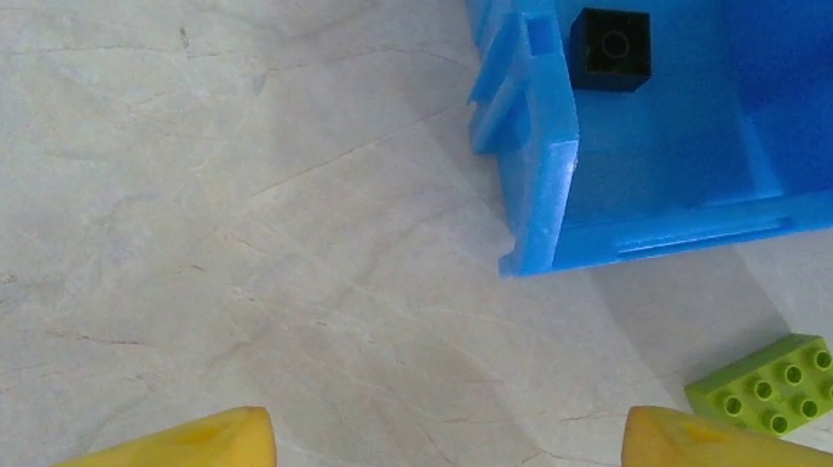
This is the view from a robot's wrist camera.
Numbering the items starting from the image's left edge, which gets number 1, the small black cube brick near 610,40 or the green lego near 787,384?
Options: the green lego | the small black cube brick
the small black cube brick
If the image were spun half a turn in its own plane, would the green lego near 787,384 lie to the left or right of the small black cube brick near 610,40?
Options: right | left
left
